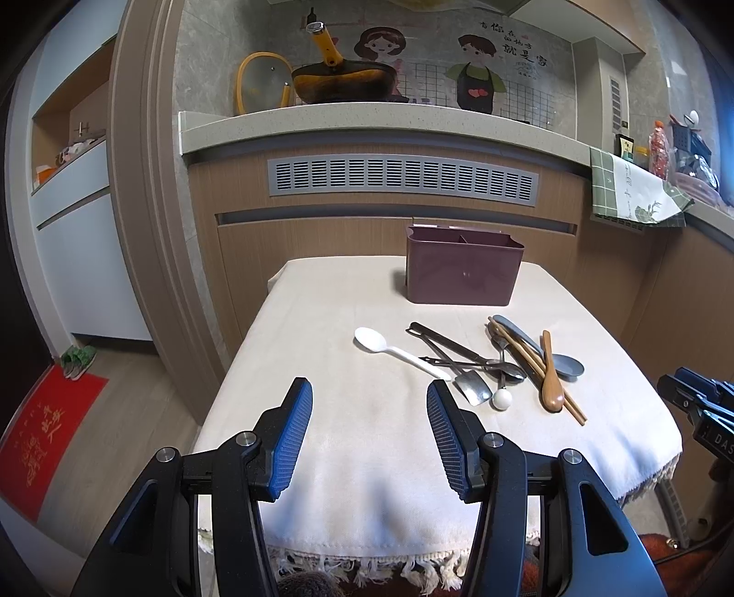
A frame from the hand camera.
- The spot at (204,216) to the spot at (158,195), how far? (in metres) Format: JSON
- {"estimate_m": 0.143}
- How far back from the lens is the spot at (204,216)? (in metres) Format: JSON
- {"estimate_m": 0.552}
- Give the 3D distance separating the spot at (374,216) and the spot at (531,158). (in metres) Format: JSON
- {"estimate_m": 0.389}
- How far off is the spot at (158,195) from whoever took this picture? (in metres) Format: JSON
- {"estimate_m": 0.415}
